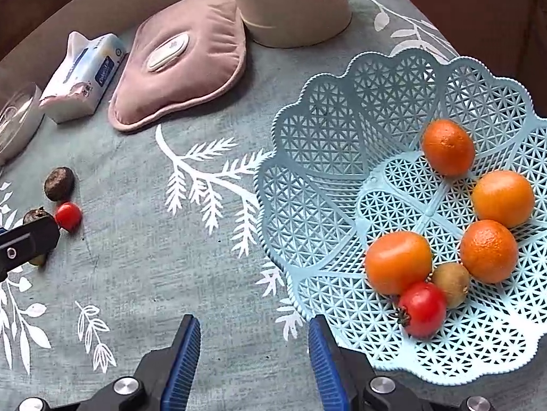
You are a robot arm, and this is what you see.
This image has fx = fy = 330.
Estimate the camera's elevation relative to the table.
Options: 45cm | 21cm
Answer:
21cm
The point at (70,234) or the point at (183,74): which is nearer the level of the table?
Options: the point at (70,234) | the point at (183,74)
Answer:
the point at (70,234)
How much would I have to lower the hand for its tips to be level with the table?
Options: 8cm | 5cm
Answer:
8cm
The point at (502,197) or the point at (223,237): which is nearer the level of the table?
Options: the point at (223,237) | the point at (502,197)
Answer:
the point at (223,237)
